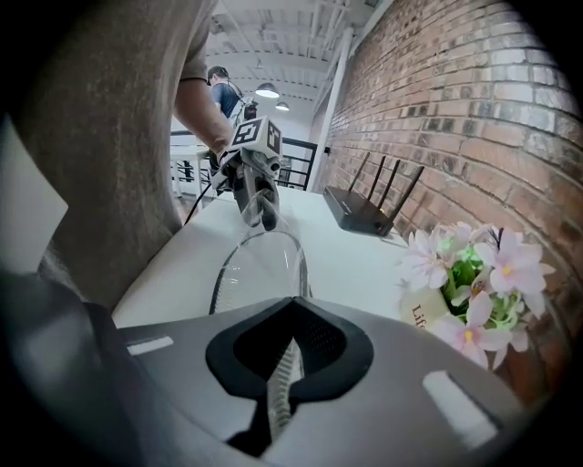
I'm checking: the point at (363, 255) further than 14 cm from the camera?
Yes.
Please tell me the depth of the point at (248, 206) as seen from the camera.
19.7 cm.
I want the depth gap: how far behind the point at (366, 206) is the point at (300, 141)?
114.6 cm.
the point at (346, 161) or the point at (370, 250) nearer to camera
The point at (370, 250).
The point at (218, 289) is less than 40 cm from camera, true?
Yes.
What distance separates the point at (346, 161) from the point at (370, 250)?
96.8 cm.
